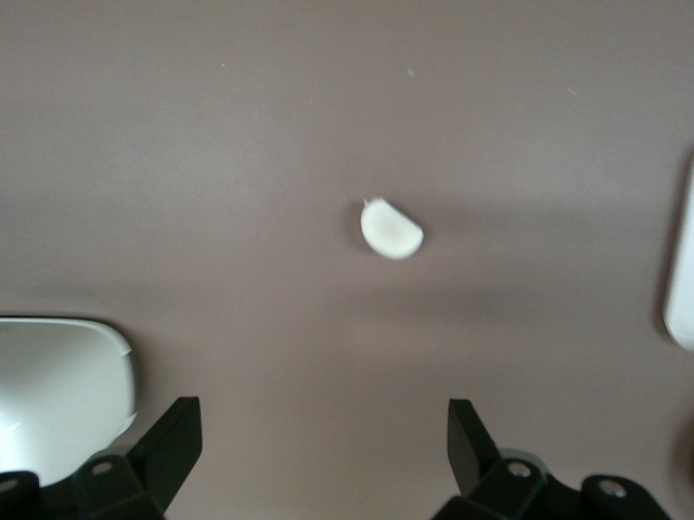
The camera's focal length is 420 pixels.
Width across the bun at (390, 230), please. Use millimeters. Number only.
45

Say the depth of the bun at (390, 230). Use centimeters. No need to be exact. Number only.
41

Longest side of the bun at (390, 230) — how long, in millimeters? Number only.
65

